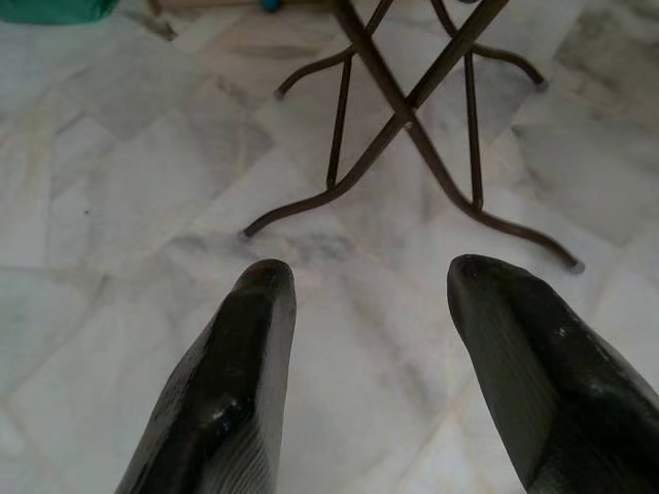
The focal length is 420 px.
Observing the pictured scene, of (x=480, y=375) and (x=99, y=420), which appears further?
(x=99, y=420)

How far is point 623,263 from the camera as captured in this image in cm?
78.2

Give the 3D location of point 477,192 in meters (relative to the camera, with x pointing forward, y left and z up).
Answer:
(0.720, -0.263, 0.085)

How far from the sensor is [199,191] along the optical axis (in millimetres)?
944

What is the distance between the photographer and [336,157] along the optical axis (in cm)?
78.6

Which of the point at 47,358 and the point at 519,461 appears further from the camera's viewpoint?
the point at 47,358

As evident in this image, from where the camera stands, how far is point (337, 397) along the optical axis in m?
0.702

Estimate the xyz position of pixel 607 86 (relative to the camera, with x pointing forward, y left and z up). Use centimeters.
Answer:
(95.4, -65.3, 36.1)

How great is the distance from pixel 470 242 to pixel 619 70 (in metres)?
0.598

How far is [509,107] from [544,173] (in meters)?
0.193

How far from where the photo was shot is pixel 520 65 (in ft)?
3.131

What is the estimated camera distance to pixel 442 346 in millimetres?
723

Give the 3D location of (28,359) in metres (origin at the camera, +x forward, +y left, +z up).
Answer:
(0.828, 0.596, -0.236)

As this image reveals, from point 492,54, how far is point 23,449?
4.070 ft

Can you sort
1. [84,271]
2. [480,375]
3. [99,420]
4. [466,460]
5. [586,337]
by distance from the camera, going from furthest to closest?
[84,271], [99,420], [466,460], [480,375], [586,337]

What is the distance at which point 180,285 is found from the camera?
846mm

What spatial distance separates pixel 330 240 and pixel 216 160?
1.158 ft

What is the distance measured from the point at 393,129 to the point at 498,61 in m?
0.660

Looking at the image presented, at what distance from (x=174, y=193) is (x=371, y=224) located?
0.456 metres

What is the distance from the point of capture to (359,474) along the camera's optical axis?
25.26 inches

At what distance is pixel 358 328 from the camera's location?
0.756m

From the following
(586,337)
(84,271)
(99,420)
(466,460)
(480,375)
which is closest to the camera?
(586,337)

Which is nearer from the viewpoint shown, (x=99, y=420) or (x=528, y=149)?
(x=99, y=420)
